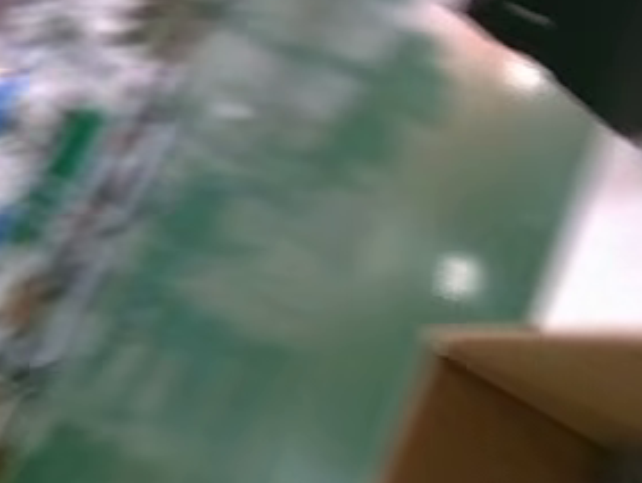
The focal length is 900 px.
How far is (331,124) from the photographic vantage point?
4229mm

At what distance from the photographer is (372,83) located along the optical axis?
4.032 meters

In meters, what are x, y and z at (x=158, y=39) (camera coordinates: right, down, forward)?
(-0.901, -1.134, 5.394)

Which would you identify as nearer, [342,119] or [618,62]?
[618,62]

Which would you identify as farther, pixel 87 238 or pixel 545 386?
pixel 87 238

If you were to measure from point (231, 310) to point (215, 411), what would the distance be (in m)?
0.576

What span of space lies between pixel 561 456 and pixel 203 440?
3349 mm

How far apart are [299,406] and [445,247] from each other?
777mm

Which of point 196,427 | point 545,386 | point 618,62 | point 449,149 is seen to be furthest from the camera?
point 196,427

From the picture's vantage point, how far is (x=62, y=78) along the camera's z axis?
6.894 meters

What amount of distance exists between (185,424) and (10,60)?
3.950m

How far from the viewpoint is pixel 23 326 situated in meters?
6.874

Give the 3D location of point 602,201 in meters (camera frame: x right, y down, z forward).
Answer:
(0.193, -0.028, 0.599)

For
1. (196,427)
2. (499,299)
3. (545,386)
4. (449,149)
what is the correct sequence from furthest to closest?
(196,427) > (449,149) > (499,299) > (545,386)

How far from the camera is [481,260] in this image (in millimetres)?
2520

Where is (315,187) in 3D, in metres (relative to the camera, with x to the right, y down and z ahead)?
(-0.014, -0.227, 3.980)

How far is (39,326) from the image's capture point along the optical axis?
270.72 inches

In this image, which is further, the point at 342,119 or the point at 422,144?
the point at 342,119

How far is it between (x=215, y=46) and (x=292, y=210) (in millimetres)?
3146

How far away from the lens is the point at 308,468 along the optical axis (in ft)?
9.155

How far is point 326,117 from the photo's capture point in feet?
14.210

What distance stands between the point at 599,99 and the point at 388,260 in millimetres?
2465

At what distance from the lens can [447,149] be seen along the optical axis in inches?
120.80
